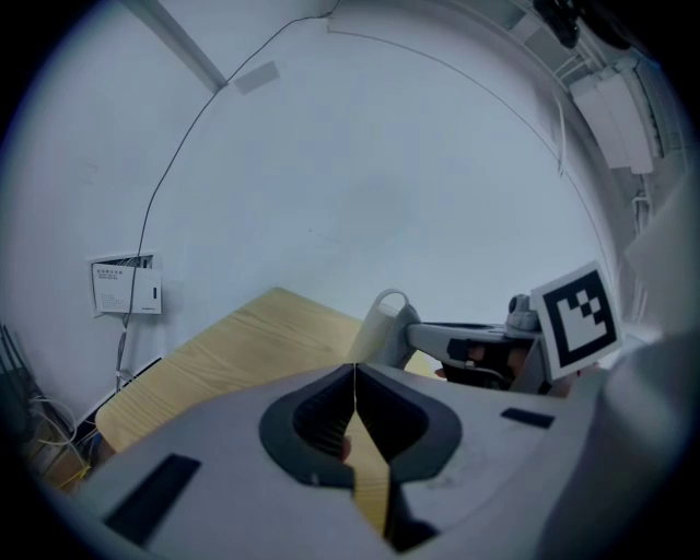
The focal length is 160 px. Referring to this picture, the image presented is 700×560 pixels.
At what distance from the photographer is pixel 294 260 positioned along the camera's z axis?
0.591 metres

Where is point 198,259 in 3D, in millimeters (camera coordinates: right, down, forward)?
(-677, -91, 578)

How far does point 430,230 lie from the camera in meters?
0.574

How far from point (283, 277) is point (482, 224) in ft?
2.765

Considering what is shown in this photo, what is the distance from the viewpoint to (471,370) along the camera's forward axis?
4.75 inches

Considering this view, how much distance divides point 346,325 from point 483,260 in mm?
640

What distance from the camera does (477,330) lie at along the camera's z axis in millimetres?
123

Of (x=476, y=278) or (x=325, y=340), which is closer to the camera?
(x=325, y=340)

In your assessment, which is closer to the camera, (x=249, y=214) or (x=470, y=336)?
(x=470, y=336)

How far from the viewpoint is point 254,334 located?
0.318 meters

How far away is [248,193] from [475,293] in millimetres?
1027

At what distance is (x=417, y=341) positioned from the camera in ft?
0.546

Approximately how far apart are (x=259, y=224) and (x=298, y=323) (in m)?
0.403

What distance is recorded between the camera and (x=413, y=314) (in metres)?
0.189

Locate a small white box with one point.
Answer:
[124, 288]

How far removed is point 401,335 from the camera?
0.189 meters

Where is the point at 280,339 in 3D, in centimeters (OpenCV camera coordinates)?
(-15.7, 13.4, 34.3)
